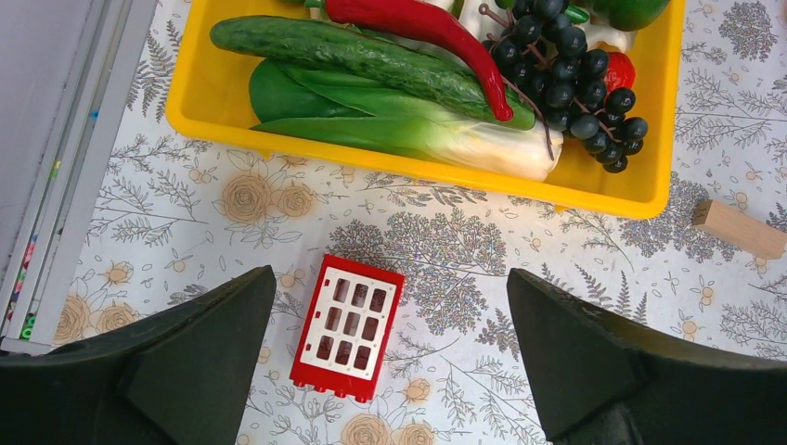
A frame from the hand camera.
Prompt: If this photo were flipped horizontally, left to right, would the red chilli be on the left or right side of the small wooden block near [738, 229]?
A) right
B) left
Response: A

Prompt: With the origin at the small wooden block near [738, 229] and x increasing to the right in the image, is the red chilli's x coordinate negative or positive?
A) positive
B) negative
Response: B

